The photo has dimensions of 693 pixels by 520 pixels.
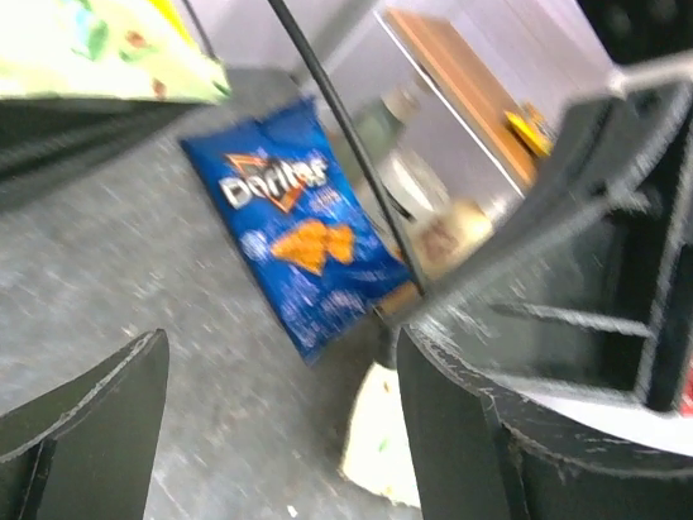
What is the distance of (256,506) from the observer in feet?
1.57

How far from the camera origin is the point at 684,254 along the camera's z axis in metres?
0.17

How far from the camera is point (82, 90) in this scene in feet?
1.19

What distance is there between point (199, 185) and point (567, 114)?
51.0 centimetres

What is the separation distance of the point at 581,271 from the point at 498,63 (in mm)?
682

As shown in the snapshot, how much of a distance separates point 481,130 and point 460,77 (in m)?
0.09

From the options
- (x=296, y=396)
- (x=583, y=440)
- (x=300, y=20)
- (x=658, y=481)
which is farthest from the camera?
(x=300, y=20)

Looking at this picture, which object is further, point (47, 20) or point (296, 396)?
point (296, 396)

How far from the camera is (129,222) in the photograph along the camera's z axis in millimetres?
552

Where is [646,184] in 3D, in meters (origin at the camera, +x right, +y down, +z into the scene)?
(0.092, -0.023, 0.180)

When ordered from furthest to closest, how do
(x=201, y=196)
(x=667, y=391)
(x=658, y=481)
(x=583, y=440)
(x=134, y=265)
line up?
(x=201, y=196), (x=134, y=265), (x=667, y=391), (x=583, y=440), (x=658, y=481)

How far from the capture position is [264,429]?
1.737 ft

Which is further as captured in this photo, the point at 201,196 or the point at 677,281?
the point at 201,196

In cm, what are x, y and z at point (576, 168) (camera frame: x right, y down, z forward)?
(7.5, -3.0, 18.9)

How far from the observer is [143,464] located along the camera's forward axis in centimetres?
11.7

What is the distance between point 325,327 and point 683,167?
1.578 feet

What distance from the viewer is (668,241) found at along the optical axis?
17.2 centimetres

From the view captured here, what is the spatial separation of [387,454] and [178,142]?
439mm

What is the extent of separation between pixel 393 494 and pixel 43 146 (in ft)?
1.53

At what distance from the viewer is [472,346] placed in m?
0.17

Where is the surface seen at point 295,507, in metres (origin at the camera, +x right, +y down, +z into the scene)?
(-0.049, 0.233, 0.504)

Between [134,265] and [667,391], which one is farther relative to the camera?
[134,265]

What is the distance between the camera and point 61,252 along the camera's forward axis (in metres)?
0.48
